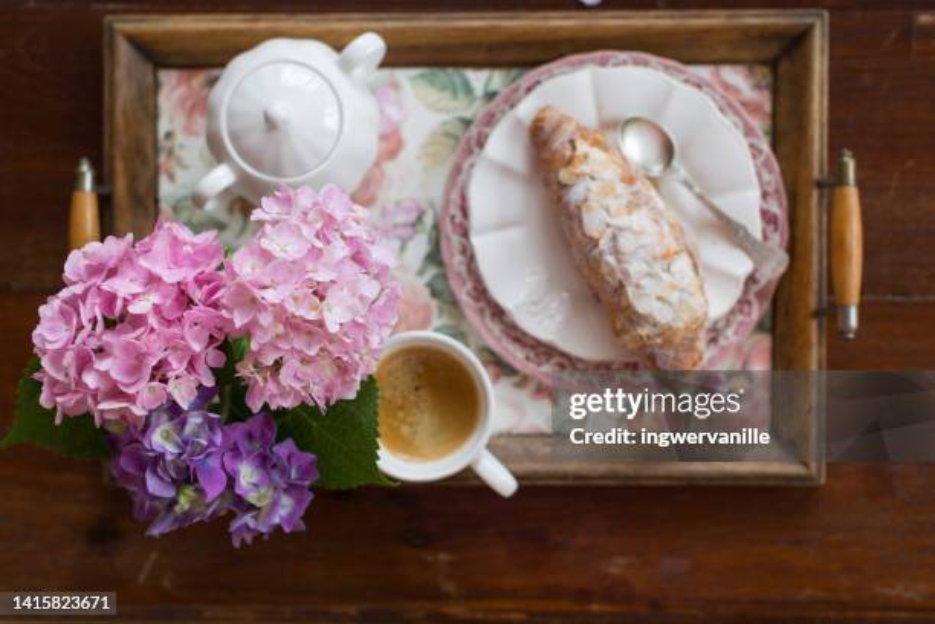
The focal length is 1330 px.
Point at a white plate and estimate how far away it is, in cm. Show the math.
Pixel: (535, 224)
Edges: (483, 276), (731, 126)
Size in pixels = √((731 − 483)² + (276 − 126)²) = 290 px
Physical size ≈ 18.3 cm
Distance = focal length × physical size ÷ size in pixels = 1330 × 18.3 ÷ 290 = 83.9 cm
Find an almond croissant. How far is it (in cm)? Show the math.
Pixel: (625, 242)
Edges: (549, 107), (692, 367)
Size in pixels = √((692 − 549)² + (367 − 107)²) = 297 px
Physical size ≈ 18.1 cm
Distance = focal length × physical size ÷ size in pixels = 1330 × 18.1 ÷ 297 = 81.1 cm
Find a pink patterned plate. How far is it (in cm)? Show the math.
Pixel: (465, 254)
Edges: (443, 257), (779, 181)
Size in pixels = √((779 − 443)² + (257 − 181)²) = 344 px
Physical size ≈ 21.9 cm
Distance = focal length × physical size ÷ size in pixels = 1330 × 21.9 ÷ 344 = 84.7 cm
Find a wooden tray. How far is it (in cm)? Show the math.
Pixel: (533, 48)
Edges: (106, 29), (821, 250)
Size in pixels = √((821 − 106)² + (250 − 29)²) = 748 px
Physical size ≈ 47.0 cm
Distance = focal length × physical size ÷ size in pixels = 1330 × 47.0 ÷ 748 = 83.6 cm
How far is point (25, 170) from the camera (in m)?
0.860
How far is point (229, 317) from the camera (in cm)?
65.2
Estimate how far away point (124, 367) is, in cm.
64.5
